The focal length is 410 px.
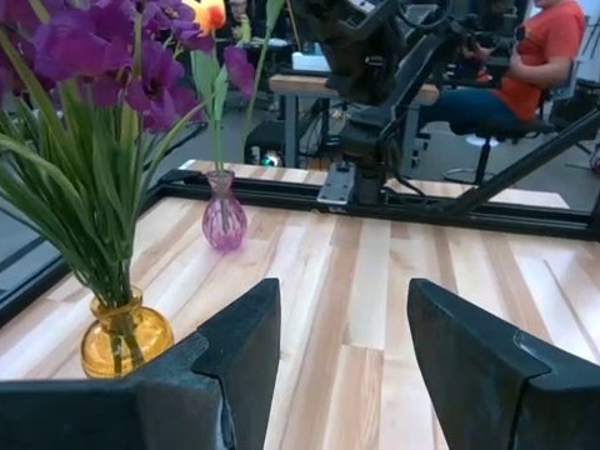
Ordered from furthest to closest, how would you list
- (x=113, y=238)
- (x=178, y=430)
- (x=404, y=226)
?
1. (x=404, y=226)
2. (x=113, y=238)
3. (x=178, y=430)

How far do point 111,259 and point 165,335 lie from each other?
85mm

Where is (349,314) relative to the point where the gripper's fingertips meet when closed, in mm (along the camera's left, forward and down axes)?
(-45, 356, 83)

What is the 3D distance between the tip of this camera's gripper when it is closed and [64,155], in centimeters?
17.1

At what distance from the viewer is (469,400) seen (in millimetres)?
74

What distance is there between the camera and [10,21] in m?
0.173

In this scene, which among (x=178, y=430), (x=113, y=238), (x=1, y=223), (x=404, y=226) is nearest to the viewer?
(x=178, y=430)

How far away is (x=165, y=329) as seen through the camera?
310mm

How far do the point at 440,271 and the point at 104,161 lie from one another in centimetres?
45.3

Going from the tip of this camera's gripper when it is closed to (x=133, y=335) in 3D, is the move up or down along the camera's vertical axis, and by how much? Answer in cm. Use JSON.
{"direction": "down", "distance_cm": 5.9}

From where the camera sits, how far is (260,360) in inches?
3.18

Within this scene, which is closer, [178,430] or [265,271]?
[178,430]

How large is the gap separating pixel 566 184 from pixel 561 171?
1.049 feet

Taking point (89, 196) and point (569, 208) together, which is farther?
point (569, 208)

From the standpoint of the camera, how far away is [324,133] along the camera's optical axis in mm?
3101

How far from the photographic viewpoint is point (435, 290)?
3.77 inches

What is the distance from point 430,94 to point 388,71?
1.380 meters

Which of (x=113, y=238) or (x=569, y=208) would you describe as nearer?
(x=113, y=238)

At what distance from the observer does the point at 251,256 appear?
1.868 ft

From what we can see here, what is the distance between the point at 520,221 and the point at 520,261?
10.1 centimetres

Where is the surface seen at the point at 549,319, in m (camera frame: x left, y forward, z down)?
(-0.288, 0.458, 0.109)

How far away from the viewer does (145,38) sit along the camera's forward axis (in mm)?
164

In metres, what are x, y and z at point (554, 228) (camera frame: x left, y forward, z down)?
(-0.401, 0.626, 0.005)

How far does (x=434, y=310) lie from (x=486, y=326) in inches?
0.52

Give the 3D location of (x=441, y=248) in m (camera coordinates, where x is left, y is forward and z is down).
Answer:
(-0.210, 0.595, 0.034)

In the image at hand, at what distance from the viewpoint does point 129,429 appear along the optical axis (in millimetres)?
37

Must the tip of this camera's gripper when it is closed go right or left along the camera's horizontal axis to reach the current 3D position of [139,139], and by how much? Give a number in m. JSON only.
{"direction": "left", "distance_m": 0.093}
